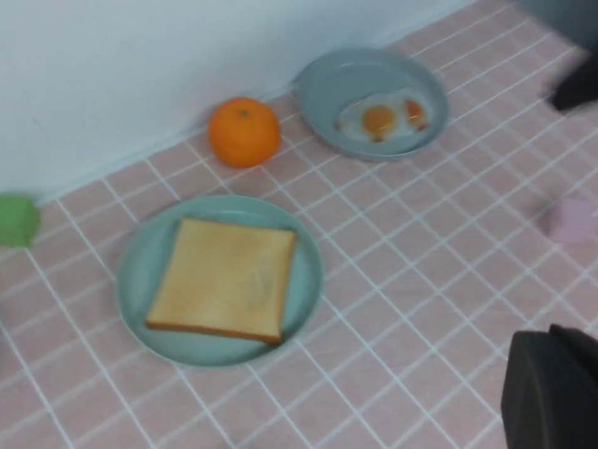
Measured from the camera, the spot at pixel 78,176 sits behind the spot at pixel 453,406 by 11.5cm.
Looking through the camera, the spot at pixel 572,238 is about 58.8cm away.
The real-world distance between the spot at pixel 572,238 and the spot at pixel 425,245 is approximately 15.9cm.
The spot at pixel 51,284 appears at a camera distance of 53.0cm.
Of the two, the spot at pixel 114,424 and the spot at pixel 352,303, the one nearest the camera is the spot at pixel 114,424.
